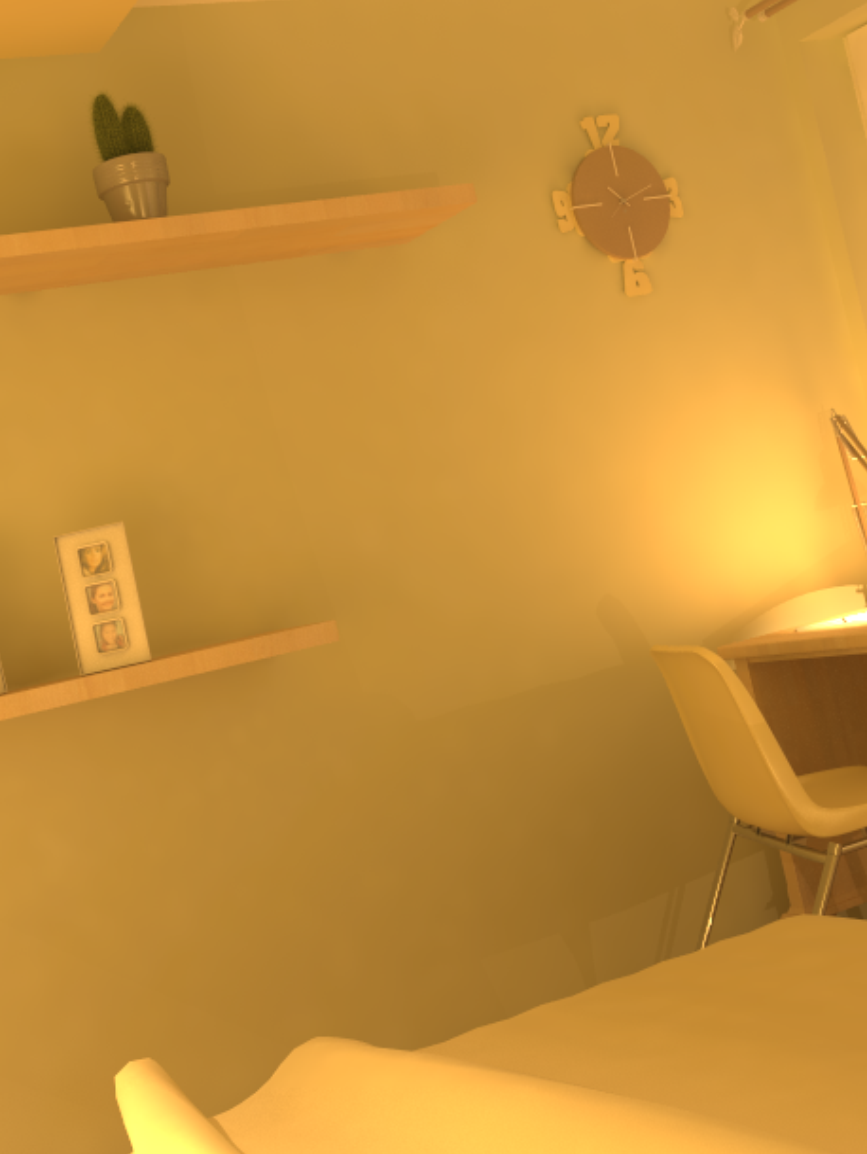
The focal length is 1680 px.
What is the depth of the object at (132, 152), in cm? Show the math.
Endpoints: (104, 93), (117, 222)
Actual span: about 24.9 cm
Span in the image = sqrt((117 - 104)^2 + (222 - 93)^2) = 130 px
Distance = focal length * actual span / span in the image = 1680 * 24.9 / 130 = 321.8 cm
